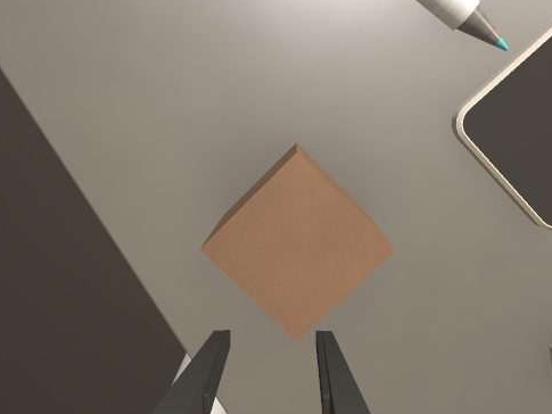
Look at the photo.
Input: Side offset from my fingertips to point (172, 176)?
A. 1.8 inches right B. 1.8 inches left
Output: B.
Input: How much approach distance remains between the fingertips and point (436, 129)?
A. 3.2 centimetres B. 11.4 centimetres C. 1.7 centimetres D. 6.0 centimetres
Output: C.
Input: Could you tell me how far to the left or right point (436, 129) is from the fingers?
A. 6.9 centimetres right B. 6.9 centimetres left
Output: A.
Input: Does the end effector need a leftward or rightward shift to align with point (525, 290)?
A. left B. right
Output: B.
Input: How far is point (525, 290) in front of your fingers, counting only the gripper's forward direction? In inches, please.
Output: 0.8 inches
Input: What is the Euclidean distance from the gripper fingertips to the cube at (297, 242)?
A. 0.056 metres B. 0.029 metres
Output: A.
